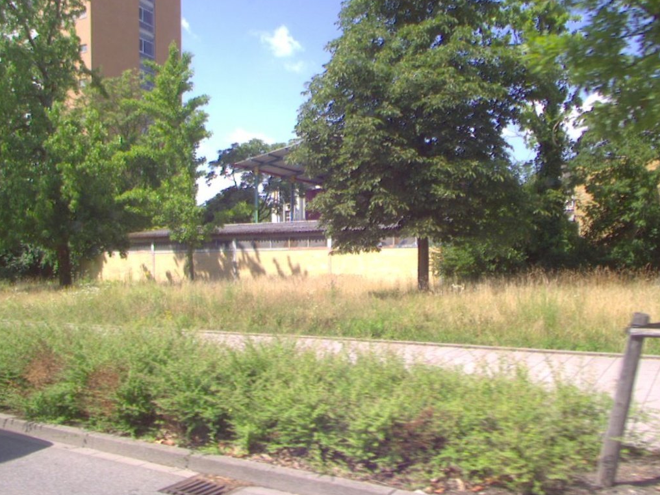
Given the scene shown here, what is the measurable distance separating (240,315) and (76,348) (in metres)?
7.77

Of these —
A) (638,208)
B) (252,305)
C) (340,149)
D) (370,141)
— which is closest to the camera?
(252,305)

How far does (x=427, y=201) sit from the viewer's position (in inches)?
628

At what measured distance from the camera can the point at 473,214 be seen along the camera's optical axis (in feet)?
55.5

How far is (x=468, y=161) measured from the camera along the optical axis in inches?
631

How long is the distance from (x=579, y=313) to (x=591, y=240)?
460 inches

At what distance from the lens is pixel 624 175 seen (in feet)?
70.1

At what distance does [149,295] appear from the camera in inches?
652

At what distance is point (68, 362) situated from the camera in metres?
6.49

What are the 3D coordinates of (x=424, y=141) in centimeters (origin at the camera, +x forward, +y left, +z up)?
(1826, -266, 286)

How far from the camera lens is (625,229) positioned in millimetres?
21940

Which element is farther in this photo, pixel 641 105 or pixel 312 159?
pixel 312 159

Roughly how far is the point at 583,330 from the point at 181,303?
29.5 ft

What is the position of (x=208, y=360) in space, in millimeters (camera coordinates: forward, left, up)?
(5801, 1117, -1001)

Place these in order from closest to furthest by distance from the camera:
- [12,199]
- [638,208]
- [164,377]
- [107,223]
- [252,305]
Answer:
[164,377], [252,305], [638,208], [12,199], [107,223]

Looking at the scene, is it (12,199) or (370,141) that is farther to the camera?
(12,199)

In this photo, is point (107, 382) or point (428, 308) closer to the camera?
point (107, 382)

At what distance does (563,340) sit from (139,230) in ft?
110

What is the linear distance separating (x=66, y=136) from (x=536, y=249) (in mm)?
16019

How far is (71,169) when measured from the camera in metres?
20.9

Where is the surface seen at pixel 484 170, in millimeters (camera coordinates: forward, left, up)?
(15322, -3645, 1740)

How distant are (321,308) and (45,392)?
24.2 ft

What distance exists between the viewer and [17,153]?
2340cm
